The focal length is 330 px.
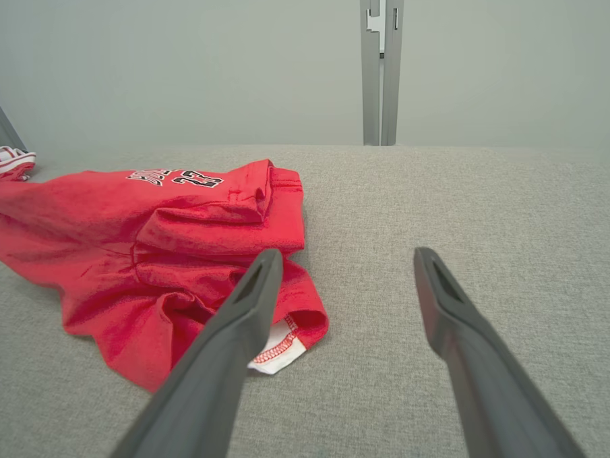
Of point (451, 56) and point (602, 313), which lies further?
point (451, 56)

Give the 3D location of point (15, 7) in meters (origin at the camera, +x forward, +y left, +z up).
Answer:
(0.757, 0.645, 0.493)

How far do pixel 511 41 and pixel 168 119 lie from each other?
76.6cm

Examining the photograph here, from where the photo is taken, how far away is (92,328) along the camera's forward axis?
0.232m

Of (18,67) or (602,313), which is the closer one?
(602,313)

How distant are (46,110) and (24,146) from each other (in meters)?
0.171

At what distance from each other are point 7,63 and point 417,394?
3.779 ft

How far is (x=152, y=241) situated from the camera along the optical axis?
0.212 m

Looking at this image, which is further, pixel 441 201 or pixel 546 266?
pixel 441 201

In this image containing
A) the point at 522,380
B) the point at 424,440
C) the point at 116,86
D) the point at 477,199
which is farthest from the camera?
the point at 116,86

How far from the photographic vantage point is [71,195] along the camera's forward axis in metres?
0.221

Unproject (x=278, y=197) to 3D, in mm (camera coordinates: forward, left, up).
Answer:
(265, 20, 25)

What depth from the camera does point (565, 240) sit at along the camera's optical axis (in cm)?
25.6

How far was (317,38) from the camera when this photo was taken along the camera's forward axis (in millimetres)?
657

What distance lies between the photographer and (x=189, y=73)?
76.0 cm

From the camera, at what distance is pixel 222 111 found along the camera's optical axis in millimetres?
800

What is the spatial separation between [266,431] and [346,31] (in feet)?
2.232

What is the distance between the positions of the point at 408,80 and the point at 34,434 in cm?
73.0

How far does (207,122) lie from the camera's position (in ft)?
2.705

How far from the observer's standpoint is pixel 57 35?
0.775 m

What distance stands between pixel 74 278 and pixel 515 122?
0.775m

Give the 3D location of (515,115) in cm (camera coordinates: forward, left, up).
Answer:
(64.8, -43.5, 23.6)

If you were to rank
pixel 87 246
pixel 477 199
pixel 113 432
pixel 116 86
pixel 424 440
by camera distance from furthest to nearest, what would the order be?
pixel 116 86, pixel 477 199, pixel 87 246, pixel 113 432, pixel 424 440
